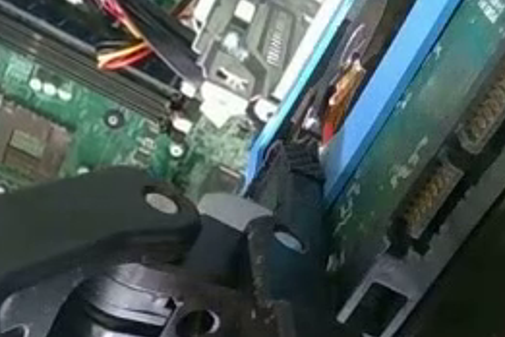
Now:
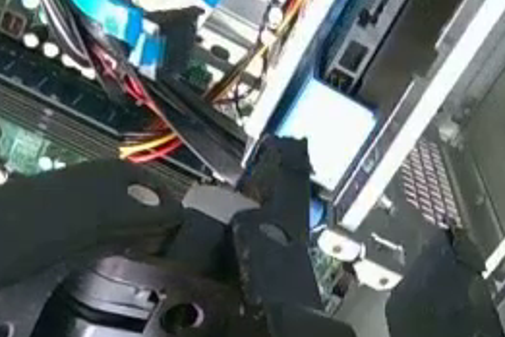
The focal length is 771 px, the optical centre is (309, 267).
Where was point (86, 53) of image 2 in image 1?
out of view
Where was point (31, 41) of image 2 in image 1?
out of view
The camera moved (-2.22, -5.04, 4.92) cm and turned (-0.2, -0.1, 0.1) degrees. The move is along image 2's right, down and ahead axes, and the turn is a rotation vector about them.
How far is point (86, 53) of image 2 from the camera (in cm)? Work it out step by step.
Same point in image 1: out of view, so can't triangulate
Depth: about 29.1 cm
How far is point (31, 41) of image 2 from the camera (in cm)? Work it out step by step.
Same point in image 1: out of view, so can't triangulate
Depth: about 33.4 cm
